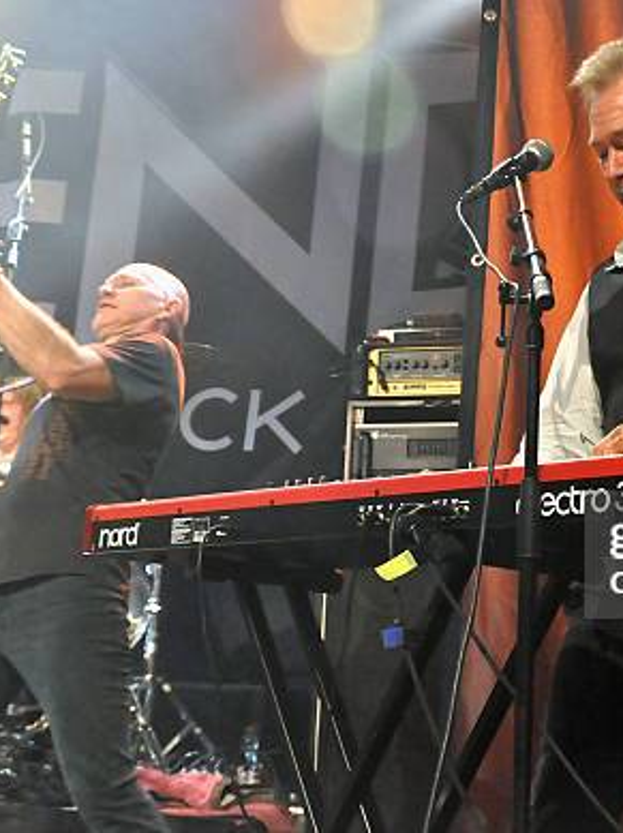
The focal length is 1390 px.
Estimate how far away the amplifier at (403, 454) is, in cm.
399.2
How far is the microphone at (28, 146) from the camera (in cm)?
487.7
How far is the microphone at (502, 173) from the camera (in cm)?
233.4
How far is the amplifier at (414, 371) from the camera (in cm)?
403.5
